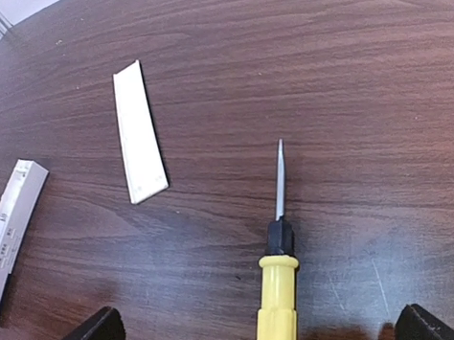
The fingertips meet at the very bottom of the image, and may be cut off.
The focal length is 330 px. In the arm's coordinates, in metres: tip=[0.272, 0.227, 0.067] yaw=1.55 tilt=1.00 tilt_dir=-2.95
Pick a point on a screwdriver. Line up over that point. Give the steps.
Screwdriver: pixel (277, 317)
Going straight down, the gripper lands at: (294, 331)
Error right in the image ≈ -0.007 m
Error up in the image ≈ 0.007 m
Image right, in the arm's axes = (cos(yaw), sin(yaw)) = (cos(1.55), sin(1.55)) = (0.021, 1.000)
Image up, in the arm's axes = (-sin(yaw), cos(yaw)) = (-1.000, 0.021)
Move = error right · image right + error up · image up = -0.007 · (0.021, 1.000) + 0.007 · (-1.000, 0.021) = (-0.007, -0.007) m
Target = tip + move = (0.272, 0.227) + (-0.007, -0.007) = (0.265, 0.220) m
Distance to move = √((-0.007)² + (-0.007)²) = 0.010 m
Already lined up (within 0.02 m)? 0.010 < 0.02, so yes
